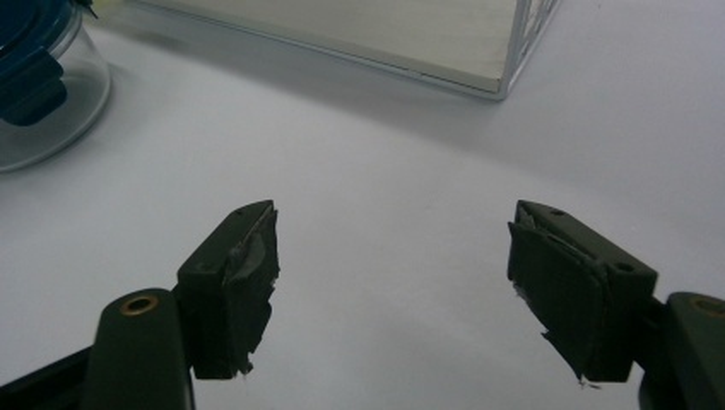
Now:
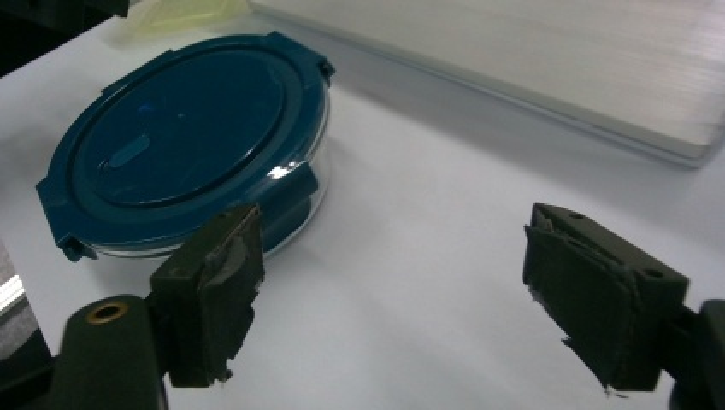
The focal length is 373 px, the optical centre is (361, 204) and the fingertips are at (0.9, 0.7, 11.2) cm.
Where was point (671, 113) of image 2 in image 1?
[476, 55]
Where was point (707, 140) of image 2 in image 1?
[500, 75]
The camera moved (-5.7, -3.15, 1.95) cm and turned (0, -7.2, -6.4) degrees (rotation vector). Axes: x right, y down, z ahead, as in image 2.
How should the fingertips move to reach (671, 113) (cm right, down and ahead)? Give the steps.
In image 1: (476, 55)
Lens distortion: small
With the camera's turn undone = (476, 55) rotated by (0, 7.2, 6.4) degrees = (547, 64)
Shift in x = 547 - 671 = -124 px
Pixels from centre = 547 - 361 = 186 px
Depth = (focal length · move right - pixels from centre · move ahead) / shift = (373 · (-5.7) - 186 · 1.95) / (-124) = (-2126.1 - 362.7) / (-124) = -2488.8 / (-124) = 20.1 cm
Right of the camera ≈ 16.9 cm
Down from the camera ≈ -5.0 cm
Offset = (right, down, depth) - fingertips = (16.9, -5.0, 20.1) - (0.9, 0.7, 11.2) = (16.0, -5.7, 8.9) cm
Would closing now pinch that exact spot? no
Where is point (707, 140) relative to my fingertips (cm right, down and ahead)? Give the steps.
In image 1: (500, 75)
Lens distortion: small
With the camera's turn undone = (500, 75) rotated by (0, 7.2, 6.4) degrees = (571, 87)
Shift in x = 571 - 707 = -136 px
Pixels from centre = 571 - 361 = 210 px
Depth = (focal length · move right - pixels from centre · move ahead) / shift = (373 · (-5.7) - 210 · 1.95) / (-136) = (-2126.1 - 409.5) / (-136) = -2535.6 / (-136) = 18.6 cm
Right of the camera ≈ 17.4 cm
Down from the camera ≈ -3.2 cm
Offset = (right, down, depth) - fingertips = (17.4, -3.2, 18.6) - (0.9, 0.7, 11.2) = (16.5, -3.9, 7.4) cm
Would closing now pinch that exact spot? no
